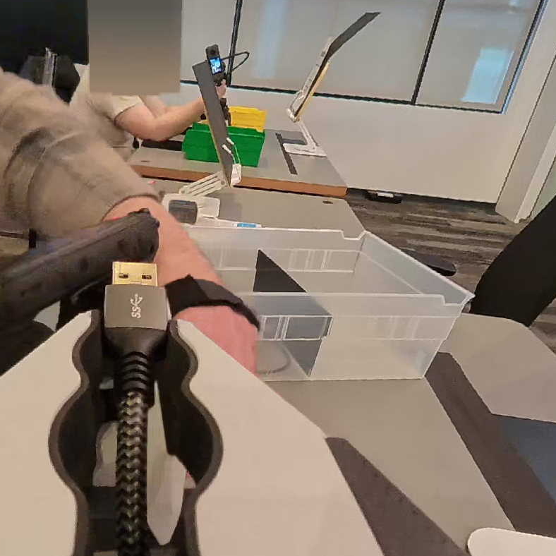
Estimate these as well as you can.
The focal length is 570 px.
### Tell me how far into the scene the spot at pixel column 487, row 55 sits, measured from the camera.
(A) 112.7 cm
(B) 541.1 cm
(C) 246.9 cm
B

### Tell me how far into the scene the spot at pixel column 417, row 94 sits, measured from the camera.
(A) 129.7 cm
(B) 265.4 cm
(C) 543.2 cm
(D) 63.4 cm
C

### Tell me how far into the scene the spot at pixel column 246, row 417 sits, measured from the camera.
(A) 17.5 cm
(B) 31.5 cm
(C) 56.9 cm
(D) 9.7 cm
D

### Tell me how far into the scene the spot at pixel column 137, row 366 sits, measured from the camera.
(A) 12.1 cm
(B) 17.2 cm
A

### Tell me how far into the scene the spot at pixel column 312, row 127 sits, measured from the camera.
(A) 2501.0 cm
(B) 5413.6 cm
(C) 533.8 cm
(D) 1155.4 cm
C

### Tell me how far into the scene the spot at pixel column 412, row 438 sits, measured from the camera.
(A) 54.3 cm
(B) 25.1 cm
A

